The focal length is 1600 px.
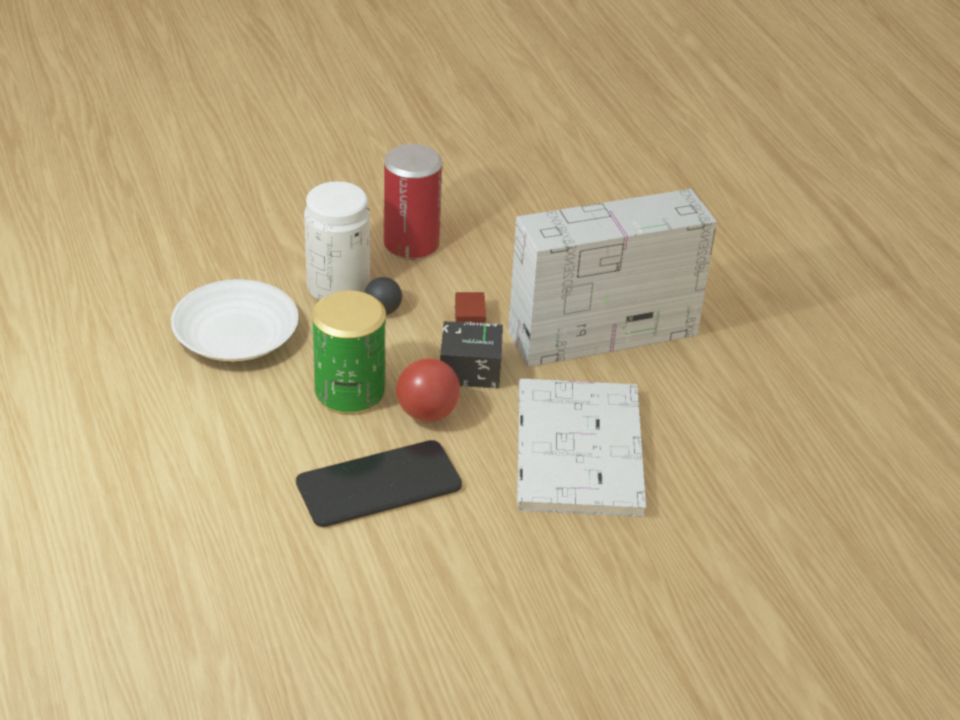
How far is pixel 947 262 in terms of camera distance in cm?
190.9

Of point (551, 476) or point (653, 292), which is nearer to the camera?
point (551, 476)

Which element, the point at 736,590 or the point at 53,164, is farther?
the point at 53,164

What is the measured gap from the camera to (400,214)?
182.2 cm

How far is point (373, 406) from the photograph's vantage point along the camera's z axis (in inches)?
65.45

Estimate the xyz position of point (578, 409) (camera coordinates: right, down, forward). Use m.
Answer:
(0.102, 0.051, 1.660)

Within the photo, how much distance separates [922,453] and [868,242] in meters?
0.37

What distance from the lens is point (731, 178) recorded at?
202.6 cm

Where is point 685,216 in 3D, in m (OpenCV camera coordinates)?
(0.216, -0.151, 1.684)

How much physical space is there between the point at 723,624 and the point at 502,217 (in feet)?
2.17

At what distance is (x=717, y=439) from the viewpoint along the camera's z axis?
5.426ft

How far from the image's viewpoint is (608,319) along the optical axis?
172.1 cm

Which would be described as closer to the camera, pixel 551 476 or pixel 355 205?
pixel 551 476

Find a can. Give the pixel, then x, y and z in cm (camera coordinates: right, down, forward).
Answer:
(349, 351), at (-13.0, -0.9, 160.0)

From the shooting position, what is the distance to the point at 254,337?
174.0 cm

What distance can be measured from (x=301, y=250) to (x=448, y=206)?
198 mm

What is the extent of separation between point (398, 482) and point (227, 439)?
186 millimetres

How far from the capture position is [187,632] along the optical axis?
143.0cm
